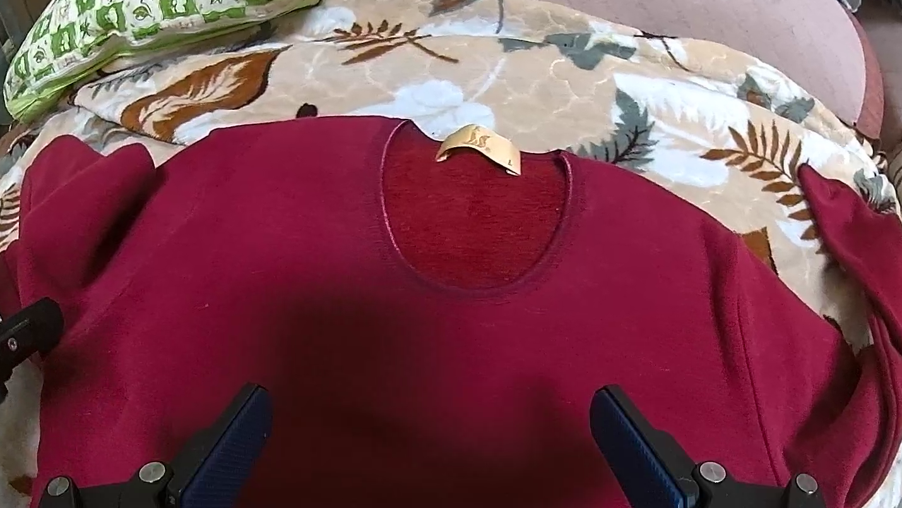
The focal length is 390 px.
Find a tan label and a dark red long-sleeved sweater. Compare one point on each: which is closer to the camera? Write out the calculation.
Tan label: pixel (480, 147), depth ≈ 18.7 cm
Dark red long-sleeved sweater: pixel (308, 311), depth ≈ 16.0 cm
Compare the depths: 16.0 < 18.7
Closer: dark red long-sleeved sweater
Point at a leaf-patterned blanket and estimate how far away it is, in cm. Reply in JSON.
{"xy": [535, 83], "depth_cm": 24.2}
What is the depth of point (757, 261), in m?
0.165
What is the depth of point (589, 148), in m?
0.222
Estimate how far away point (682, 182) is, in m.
0.208
